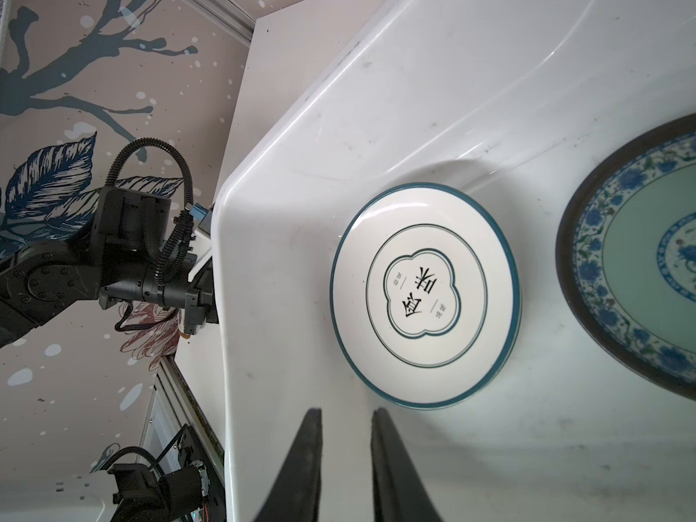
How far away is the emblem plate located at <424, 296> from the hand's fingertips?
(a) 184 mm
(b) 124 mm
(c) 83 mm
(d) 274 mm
a

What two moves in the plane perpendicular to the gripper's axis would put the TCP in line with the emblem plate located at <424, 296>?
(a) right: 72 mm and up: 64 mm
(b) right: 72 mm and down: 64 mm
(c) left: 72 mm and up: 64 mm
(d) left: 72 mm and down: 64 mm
b

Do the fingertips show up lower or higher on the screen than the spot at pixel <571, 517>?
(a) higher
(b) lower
a

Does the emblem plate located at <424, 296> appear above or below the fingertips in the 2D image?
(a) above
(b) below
a

